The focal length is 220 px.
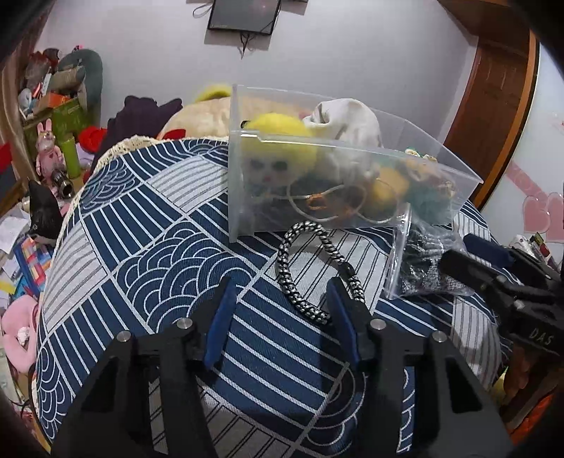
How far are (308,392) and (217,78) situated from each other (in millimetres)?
1517

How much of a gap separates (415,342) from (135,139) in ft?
1.115

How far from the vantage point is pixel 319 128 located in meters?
0.122

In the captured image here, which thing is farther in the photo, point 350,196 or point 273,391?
point 350,196

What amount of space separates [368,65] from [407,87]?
0.431 m

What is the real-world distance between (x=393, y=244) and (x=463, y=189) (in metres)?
0.101

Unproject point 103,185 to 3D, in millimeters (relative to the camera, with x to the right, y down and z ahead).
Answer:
(-179, -42, 159)

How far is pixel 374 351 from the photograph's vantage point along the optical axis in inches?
2.47

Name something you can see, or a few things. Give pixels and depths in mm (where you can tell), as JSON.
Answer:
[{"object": "clear bag", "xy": [423, 268]}, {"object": "yellow plush toy", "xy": [279, 130], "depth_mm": 107}, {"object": "black-and-white braided rope", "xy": [307, 261]}, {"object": "clear plastic bin", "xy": [444, 159]}, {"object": "wooden door", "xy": [494, 99]}]

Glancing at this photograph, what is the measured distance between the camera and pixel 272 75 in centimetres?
116.3

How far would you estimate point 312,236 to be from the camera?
6.14 inches

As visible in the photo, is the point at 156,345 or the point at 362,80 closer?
the point at 156,345

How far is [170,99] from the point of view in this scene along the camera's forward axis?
43.83 inches

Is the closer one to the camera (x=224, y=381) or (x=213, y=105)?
(x=224, y=381)

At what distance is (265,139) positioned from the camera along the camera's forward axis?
0.095 meters

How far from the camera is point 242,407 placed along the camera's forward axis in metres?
0.074

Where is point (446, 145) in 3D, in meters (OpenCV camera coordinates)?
(1.659, -0.834, 1.614)

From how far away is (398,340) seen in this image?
0.206 feet
